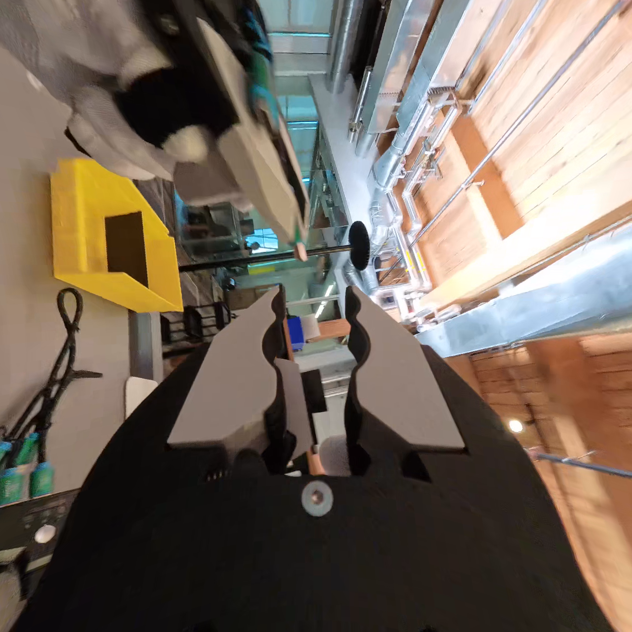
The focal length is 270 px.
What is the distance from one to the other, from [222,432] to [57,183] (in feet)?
1.933

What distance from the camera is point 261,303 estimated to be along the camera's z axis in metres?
0.115

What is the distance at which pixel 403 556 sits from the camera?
4.3 cm

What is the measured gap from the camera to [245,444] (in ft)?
0.216

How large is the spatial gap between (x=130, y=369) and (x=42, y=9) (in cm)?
61.8

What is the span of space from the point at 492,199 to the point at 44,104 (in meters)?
2.986

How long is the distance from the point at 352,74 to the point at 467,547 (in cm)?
609.3

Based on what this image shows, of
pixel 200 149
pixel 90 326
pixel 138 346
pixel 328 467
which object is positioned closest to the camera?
pixel 200 149

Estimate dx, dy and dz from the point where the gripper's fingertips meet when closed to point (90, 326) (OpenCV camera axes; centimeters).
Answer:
(-40.9, 3.4, 32.8)

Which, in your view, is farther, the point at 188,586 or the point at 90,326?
the point at 90,326

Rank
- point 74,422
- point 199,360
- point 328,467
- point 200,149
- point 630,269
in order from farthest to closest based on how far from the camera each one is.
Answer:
point 630,269 > point 74,422 > point 328,467 > point 200,149 > point 199,360

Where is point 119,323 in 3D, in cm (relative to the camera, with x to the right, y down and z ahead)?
(-42.7, 1.6, 57.6)

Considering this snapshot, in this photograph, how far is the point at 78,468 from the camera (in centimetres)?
39.8

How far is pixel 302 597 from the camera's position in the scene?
3.9 centimetres

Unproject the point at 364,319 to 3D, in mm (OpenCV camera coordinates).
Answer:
(19, 2, 106)

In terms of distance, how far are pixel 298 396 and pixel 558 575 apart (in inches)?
35.98

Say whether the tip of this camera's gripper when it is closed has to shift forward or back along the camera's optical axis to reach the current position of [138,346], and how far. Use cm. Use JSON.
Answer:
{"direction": "forward", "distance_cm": 49.2}

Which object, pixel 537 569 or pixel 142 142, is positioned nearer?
pixel 537 569

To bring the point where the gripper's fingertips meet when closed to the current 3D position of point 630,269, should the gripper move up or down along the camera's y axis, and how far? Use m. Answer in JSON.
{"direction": "up", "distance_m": 0.186}

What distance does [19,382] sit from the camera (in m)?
0.329

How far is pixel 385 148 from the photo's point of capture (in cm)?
408.6

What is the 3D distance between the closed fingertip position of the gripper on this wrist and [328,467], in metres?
0.174

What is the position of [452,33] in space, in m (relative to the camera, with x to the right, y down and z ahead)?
(1.073, -2.226, 2.091)

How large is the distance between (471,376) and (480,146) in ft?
8.279

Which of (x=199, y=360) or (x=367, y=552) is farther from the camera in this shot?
(x=199, y=360)

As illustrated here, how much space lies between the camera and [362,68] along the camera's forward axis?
14.044 ft

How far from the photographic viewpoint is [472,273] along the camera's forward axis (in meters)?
2.382
